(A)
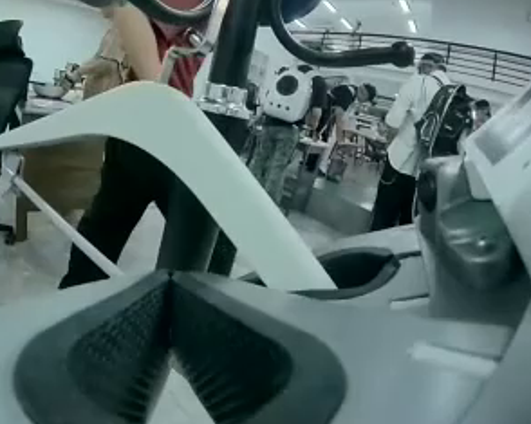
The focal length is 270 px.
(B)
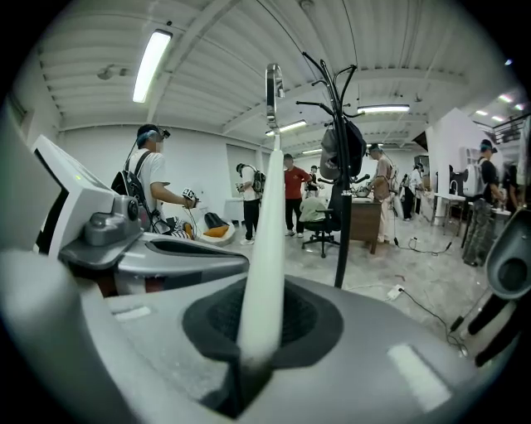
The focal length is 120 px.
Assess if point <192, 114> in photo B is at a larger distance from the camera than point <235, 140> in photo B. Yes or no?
No.
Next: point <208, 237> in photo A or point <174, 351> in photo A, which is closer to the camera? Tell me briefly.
It's point <174, 351> in photo A.
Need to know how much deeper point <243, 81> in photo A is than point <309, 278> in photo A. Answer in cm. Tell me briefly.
About 7.1 cm further away.
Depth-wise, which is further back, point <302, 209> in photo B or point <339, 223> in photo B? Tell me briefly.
It's point <302, 209> in photo B.
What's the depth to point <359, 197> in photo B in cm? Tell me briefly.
It's about 190.6 cm away.
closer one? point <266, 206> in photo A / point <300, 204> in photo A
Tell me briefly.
That would be point <266, 206> in photo A.
